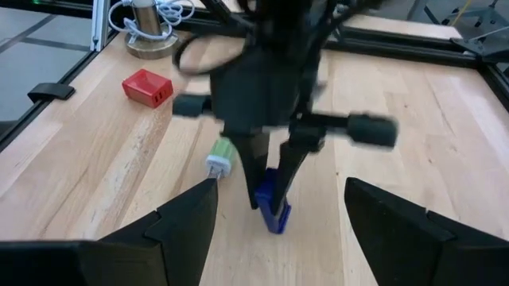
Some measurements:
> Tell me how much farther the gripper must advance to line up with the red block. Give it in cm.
28.0 centimeters.
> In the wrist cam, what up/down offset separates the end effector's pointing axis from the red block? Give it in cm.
0.2 centimeters up.
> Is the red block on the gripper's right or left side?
Left.
